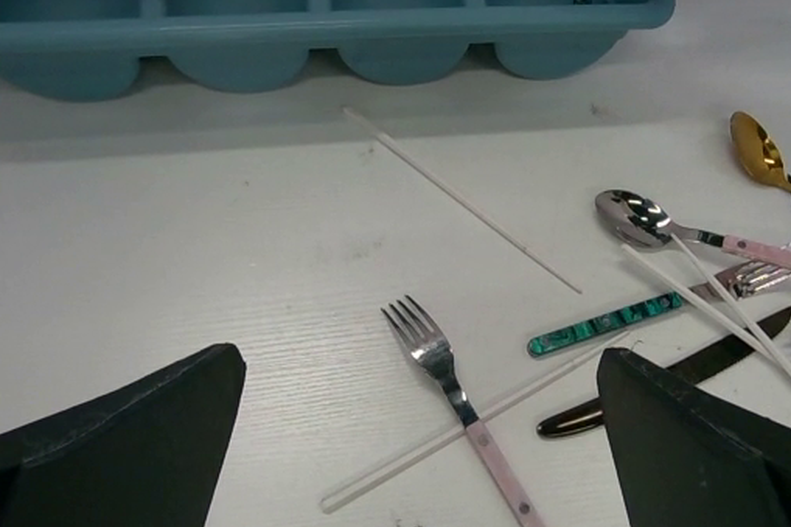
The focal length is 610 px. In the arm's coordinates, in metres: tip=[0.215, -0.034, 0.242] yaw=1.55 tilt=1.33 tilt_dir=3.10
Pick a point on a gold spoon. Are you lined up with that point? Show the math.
Gold spoon: pixel (765, 143)
Going straight down, the gripper lands at: (393, 487)
Error right in the picture ≈ 0.279 m
Error up in the picture ≈ 0.260 m
Picture right, in the arm's axes = (cos(yaw), sin(yaw)) = (cos(1.55), sin(1.55)) = (0.021, 1.000)
Picture up, in the arm's axes = (-sin(yaw), cos(yaw)) = (-1.000, 0.021)
Move = error right * picture right + error up * picture up = 0.279 * (0.021, 1.000) + 0.260 * (-1.000, 0.021) = (-0.254, 0.284) m
Goal = tip + move = (0.215, -0.034) + (-0.254, 0.284) = (-0.039, 0.250) m
Distance to move = sqrt((-0.254)^2 + 0.284^2) = 0.381 m
Lined up (within 0.02 m)? 0.381 >= 0.02, so no
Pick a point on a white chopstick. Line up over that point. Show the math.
White chopstick: pixel (389, 471)
Going straight down, the gripper lands at: (393, 487)
Error right in the picture ≈ -0.003 m
Error up in the picture ≈ 0.009 m
Picture right, in the arm's axes = (cos(yaw), sin(yaw)) = (cos(1.55), sin(1.55)) = (0.021, 1.000)
Picture up, in the arm's axes = (-sin(yaw), cos(yaw)) = (-1.000, 0.021)
Move = error right * picture right + error up * picture up = -0.003 * (0.021, 1.000) + 0.009 * (-1.000, 0.021) = (-0.009, -0.003) m
Goal = tip + move = (0.215, -0.034) + (-0.009, -0.003) = (0.206, -0.037) m
Distance to move = sqrt((-0.009)^2 + (-0.003)^2) = 0.009 m
Already lined up (within 0.02 m)? 0.009 < 0.02, so yes
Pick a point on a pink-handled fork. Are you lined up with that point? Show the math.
Pink-handled fork: pixel (488, 459)
Going straight down, the gripper lands at: (393, 487)
Error right in the picture ≈ 0.057 m
Error up in the picture ≈ 0.017 m
Picture right, in the arm's axes = (cos(yaw), sin(yaw)) = (cos(1.55), sin(1.55)) = (0.021, 1.000)
Picture up, in the arm's axes = (-sin(yaw), cos(yaw)) = (-1.000, 0.021)
Move = error right * picture right + error up * picture up = 0.057 * (0.021, 1.000) + 0.017 * (-1.000, 0.021) = (-0.016, 0.057) m
Goal = tip + move = (0.215, -0.034) + (-0.016, 0.057) = (0.199, 0.023) m
Distance to move = sqrt((-0.016)^2 + 0.057^2) = 0.059 m
Lined up (within 0.02 m)? 0.059 >= 0.02, so no
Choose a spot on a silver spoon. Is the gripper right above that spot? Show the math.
Silver spoon: pixel (633, 216)
Going straight down, the gripper lands at: (393, 487)
Error right in the picture ≈ 0.163 m
Error up in the picture ≈ 0.187 m
Picture right, in the arm's axes = (cos(yaw), sin(yaw)) = (cos(1.55), sin(1.55)) = (0.021, 1.000)
Picture up, in the arm's axes = (-sin(yaw), cos(yaw)) = (-1.000, 0.021)
Move = error right * picture right + error up * picture up = 0.163 * (0.021, 1.000) + 0.187 * (-1.000, 0.021) = (-0.184, 0.167) m
Goal = tip + move = (0.215, -0.034) + (-0.184, 0.167) = (0.031, 0.133) m
Distance to move = sqrt((-0.184)^2 + 0.167^2) = 0.248 m
Lined up (within 0.02 m)? 0.248 >= 0.02, so no
